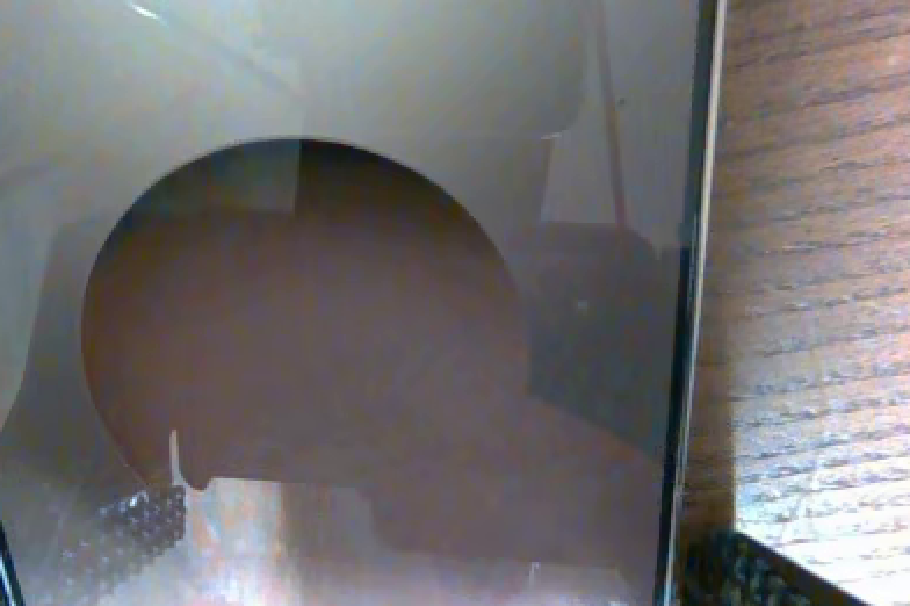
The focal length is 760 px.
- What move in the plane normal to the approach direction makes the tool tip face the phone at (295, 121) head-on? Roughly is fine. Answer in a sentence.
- The offset is 6 millimetres to the left and 55 millimetres up.
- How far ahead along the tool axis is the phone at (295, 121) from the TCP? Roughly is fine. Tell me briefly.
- 8 millimetres in the pointing direction.
